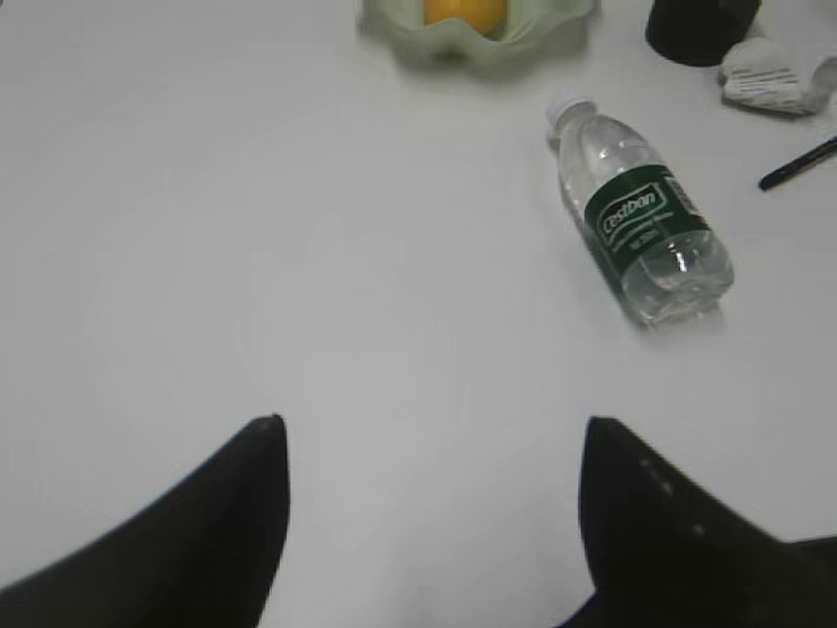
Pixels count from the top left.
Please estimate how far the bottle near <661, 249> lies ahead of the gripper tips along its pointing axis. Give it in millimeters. Around 250 mm.
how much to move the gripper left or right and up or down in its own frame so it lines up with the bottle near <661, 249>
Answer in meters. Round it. 0.13 m right; 0.04 m down.
